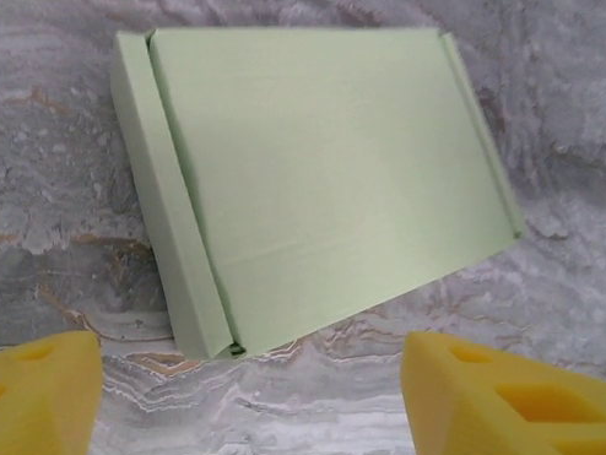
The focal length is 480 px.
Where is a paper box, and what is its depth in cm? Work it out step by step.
Pixel: (318, 169)
Endpoints: (283, 28), (357, 312)
Span in pixels = sqrt((357 - 283)^2 + (312 - 28)^2) = 293 px
Physical span ≈ 10.2 cm
Depth = focal length * physical span / span in pixels = 480 * 10.2 / 293 = 16.7 cm
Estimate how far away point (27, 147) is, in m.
0.163
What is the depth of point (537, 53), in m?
0.347
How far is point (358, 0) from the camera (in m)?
0.267
